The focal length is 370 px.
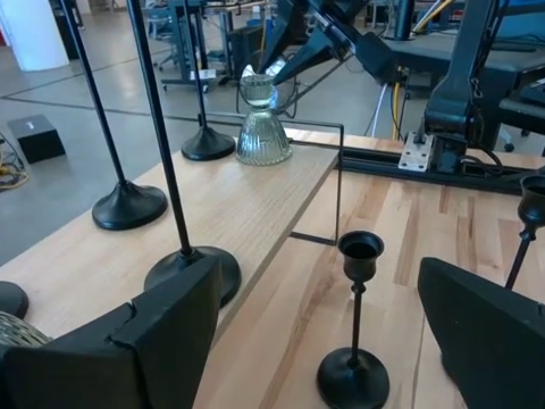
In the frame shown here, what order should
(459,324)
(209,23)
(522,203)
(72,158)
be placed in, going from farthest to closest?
(209,23) → (72,158) → (522,203) → (459,324)

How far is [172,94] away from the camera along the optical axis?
4.126 metres

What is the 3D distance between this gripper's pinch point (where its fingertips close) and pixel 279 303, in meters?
0.338

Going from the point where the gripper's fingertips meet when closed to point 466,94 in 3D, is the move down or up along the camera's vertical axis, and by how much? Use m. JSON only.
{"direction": "up", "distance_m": 0.191}

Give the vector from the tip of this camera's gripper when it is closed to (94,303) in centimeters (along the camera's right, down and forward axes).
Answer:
(-13.7, 4.9, 14.8)

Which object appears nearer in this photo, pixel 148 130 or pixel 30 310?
pixel 30 310

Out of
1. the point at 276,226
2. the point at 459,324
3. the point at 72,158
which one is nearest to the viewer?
the point at 459,324

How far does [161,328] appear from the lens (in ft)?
0.222

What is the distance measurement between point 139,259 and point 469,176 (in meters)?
0.571

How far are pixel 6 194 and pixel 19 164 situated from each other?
43.7 cm

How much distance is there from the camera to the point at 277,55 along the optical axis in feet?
1.299

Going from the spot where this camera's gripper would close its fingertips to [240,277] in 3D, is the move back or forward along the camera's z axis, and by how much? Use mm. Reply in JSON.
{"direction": "forward", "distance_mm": 152}

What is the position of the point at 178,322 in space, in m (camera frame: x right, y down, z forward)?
(-0.019, 0.024, 0.075)

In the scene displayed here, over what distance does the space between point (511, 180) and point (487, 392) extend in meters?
0.649

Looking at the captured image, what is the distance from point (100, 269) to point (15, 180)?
294.8 centimetres

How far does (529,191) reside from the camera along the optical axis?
0.781 feet

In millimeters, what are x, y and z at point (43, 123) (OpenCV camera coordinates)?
(-1874, -665, 3078)

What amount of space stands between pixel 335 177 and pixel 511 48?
0.693 meters

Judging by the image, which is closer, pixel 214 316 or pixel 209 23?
pixel 214 316

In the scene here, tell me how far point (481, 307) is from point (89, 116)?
13.796 feet

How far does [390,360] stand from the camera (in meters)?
0.361

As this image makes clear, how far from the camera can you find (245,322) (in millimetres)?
412

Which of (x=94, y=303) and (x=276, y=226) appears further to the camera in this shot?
(x=276, y=226)

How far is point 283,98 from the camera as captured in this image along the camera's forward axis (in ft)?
11.520

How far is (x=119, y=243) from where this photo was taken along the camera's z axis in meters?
0.315

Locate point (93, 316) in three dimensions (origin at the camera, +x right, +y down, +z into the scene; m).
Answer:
(-0.118, 0.074, 0.247)

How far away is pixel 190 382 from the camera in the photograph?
0.272ft
